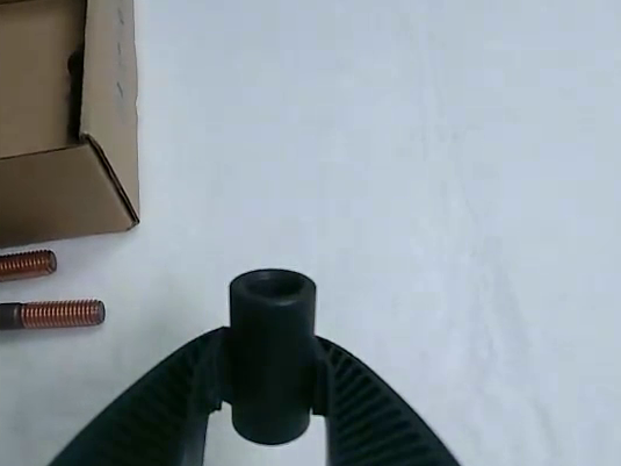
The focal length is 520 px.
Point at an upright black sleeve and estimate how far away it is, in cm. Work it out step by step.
Location: (269, 355)
Edge pixels: (269, 444), (278, 269)
Apparent size = sqrt((278 - 269)^2 + (444 - 269)^2) = 175 px
Real size: about 4.1 cm
Distance from the camera = focal length * real size / apparent size = 520 * 4.1 / 175 = 12.2 cm
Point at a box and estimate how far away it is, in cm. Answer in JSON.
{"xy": [13, 110], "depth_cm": 23.0}
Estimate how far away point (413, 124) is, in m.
0.217
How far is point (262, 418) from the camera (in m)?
0.120
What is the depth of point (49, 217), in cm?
19.2
